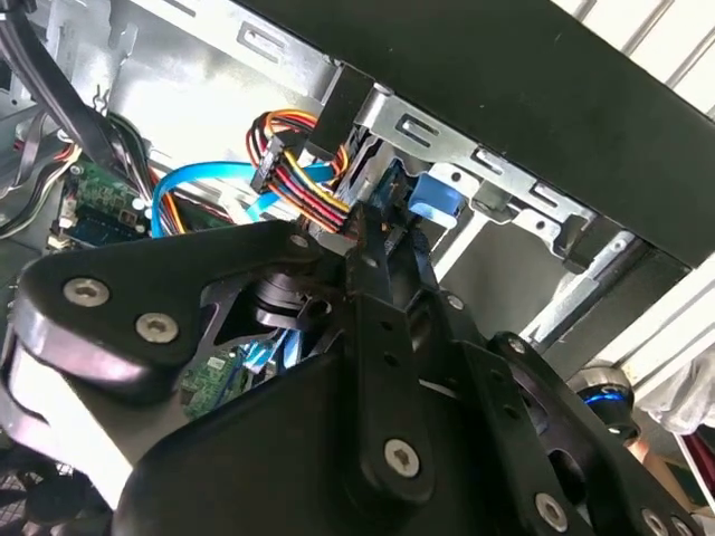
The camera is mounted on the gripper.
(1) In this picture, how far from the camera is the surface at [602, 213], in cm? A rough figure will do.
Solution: About 13 cm from the camera.
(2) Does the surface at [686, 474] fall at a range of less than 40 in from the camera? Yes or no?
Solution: No.
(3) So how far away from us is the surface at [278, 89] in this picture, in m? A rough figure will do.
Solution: Estimated at 0.28 m.
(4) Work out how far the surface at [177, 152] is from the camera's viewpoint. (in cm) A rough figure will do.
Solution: 30 cm.
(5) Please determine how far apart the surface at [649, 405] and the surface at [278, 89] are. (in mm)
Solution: About 773 mm.
